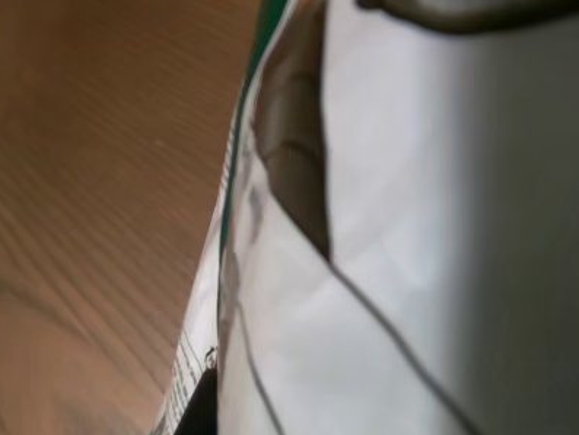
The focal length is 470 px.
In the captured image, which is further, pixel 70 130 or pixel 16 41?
pixel 16 41

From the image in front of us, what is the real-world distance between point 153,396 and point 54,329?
66 mm

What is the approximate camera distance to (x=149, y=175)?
211mm

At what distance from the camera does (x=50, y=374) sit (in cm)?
21.8

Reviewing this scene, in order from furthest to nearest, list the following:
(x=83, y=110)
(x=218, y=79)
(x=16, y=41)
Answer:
(x=16, y=41), (x=83, y=110), (x=218, y=79)

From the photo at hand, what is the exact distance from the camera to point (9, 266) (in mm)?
236

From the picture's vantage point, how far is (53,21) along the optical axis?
24.6 cm

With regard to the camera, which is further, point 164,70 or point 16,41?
point 16,41

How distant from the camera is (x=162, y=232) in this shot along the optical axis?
0.671 feet

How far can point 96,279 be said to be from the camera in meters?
0.21

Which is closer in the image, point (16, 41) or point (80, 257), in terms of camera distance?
point (80, 257)

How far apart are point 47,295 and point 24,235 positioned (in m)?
0.04

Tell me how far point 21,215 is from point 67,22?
10.6 cm

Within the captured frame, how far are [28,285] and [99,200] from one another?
62 mm

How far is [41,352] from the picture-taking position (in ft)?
0.73

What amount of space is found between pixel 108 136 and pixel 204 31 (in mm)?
67

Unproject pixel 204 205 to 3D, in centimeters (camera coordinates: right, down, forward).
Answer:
(-3.6, -0.5, 19.9)

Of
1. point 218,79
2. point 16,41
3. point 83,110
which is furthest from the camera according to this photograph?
point 16,41

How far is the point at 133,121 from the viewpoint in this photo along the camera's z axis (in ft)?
0.71

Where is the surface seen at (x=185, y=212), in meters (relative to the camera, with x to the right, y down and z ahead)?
(-0.045, -0.002, 0.202)

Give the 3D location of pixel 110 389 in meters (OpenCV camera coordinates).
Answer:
(-0.081, 0.078, 0.204)

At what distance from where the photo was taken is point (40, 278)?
0.23 meters

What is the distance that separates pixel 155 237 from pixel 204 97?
0.07 metres
